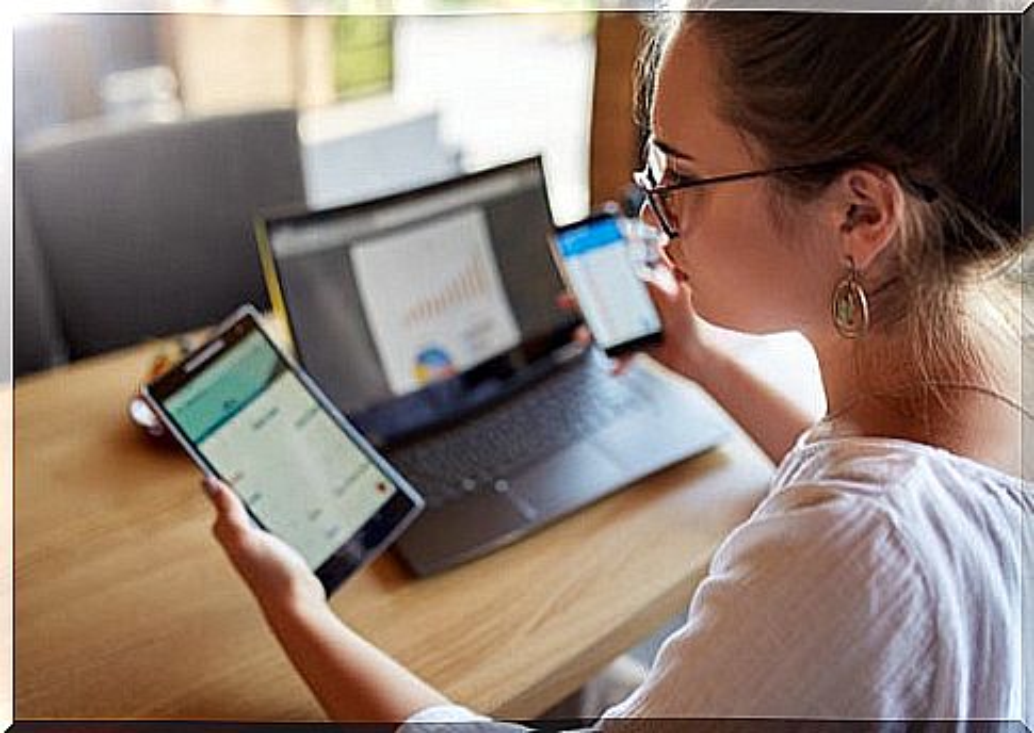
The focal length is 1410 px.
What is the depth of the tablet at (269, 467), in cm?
96.8
